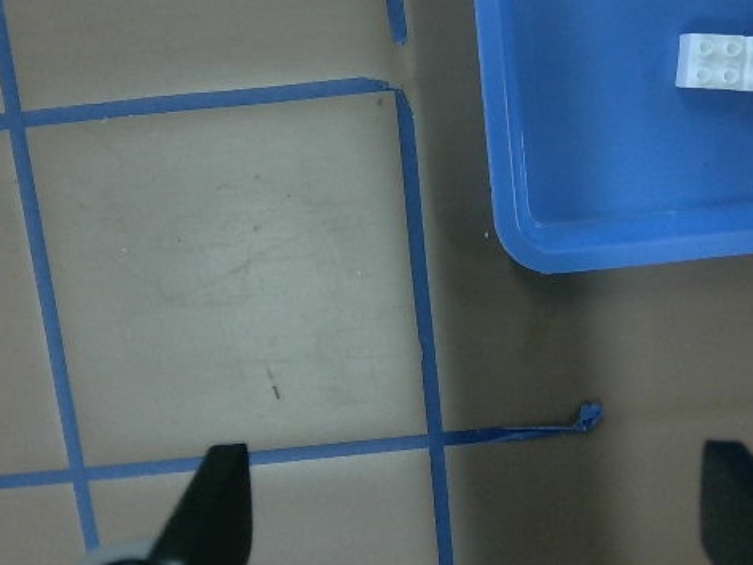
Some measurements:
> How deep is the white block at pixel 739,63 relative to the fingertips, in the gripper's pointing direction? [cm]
approx. 29.2 cm
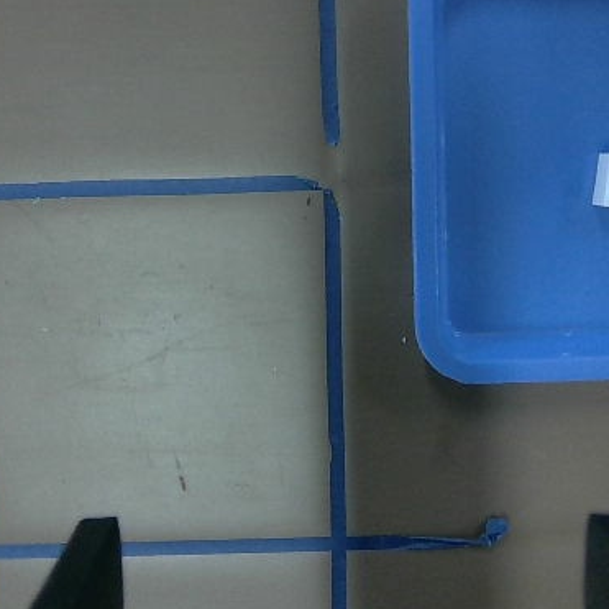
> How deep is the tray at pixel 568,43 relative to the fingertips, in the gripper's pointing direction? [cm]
approx. 32.4 cm
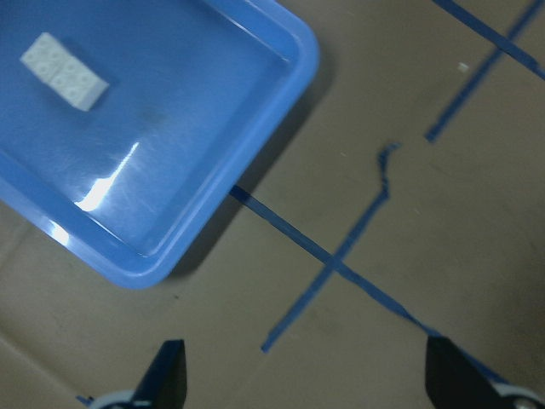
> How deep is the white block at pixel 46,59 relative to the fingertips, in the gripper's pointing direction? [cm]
approx. 20.8 cm
